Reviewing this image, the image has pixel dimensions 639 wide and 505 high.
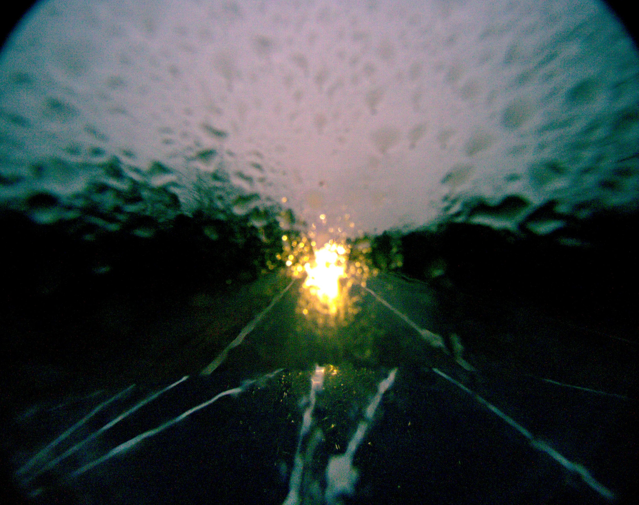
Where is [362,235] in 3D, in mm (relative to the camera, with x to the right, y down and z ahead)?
(528, -251, 2867)

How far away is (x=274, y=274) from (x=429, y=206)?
13.9 metres

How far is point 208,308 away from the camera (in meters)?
8.15

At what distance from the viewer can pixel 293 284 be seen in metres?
12.1

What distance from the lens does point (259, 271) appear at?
22098 millimetres

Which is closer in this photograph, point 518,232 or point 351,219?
point 351,219

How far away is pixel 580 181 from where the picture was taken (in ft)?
25.2

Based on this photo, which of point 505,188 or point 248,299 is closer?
point 248,299

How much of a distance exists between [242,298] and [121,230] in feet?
16.2

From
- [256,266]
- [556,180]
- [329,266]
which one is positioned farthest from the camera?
[329,266]

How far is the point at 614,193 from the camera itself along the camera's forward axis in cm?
752

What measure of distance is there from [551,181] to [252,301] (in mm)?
12529

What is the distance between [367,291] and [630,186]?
914 cm

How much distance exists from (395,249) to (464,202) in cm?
1643

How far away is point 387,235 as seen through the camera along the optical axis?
228 ft

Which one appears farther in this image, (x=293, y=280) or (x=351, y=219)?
(x=293, y=280)

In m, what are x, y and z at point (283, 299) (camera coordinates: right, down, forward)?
(-1.36, 1.62, 8.23)

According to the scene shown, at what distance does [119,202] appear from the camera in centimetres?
3018

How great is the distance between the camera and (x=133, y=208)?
120 feet

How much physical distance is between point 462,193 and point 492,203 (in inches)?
94.7

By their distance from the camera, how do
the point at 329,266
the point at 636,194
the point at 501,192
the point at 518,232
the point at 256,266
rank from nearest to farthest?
the point at 636,194, the point at 501,192, the point at 518,232, the point at 256,266, the point at 329,266

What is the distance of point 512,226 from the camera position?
1231 cm

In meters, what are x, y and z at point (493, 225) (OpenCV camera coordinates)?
(10.77, -1.84, 14.01)
